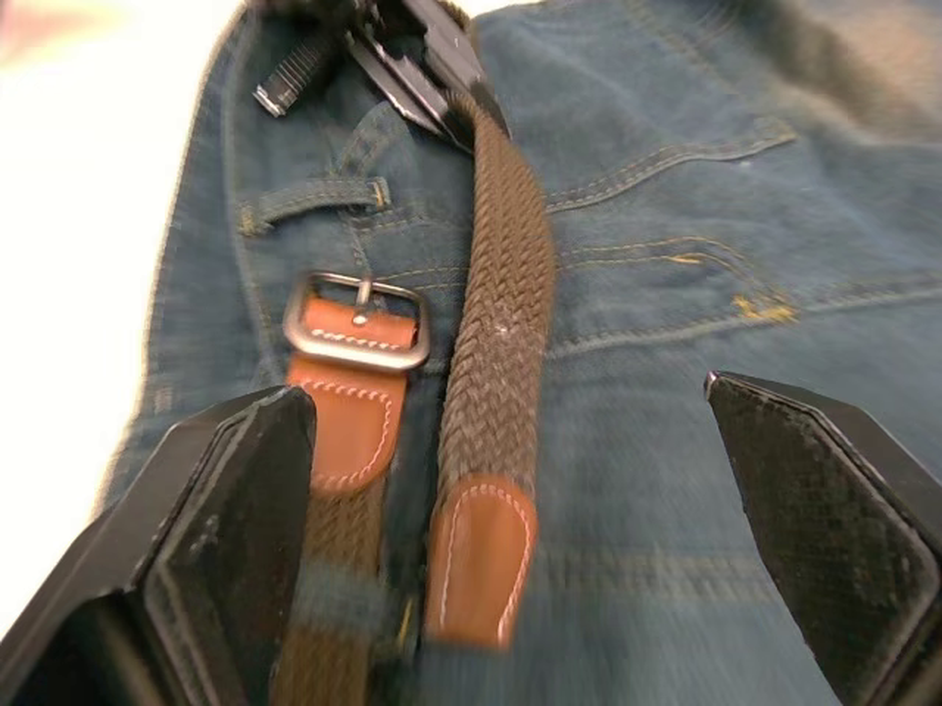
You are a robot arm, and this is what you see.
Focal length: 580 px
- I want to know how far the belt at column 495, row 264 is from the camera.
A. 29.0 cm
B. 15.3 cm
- B.
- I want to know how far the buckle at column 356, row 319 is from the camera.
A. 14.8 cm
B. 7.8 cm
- A.
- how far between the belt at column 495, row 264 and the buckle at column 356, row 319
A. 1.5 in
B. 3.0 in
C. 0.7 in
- A.
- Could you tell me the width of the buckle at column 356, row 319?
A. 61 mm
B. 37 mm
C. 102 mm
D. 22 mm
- B.
